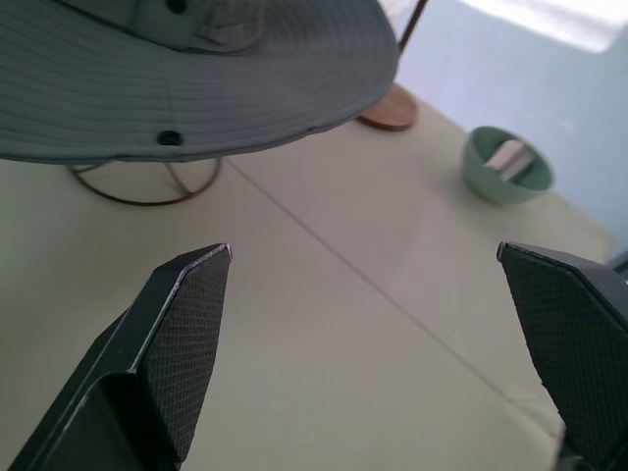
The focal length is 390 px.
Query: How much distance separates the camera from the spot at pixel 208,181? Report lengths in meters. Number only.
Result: 0.436
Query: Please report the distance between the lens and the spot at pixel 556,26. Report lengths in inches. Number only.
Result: 27.3
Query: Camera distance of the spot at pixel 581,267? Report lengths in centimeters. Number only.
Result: 7.5
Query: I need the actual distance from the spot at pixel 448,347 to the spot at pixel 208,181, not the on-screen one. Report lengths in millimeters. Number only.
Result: 307
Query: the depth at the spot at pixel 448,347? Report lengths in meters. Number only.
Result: 0.376
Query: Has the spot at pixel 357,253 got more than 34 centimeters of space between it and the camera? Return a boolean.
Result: true
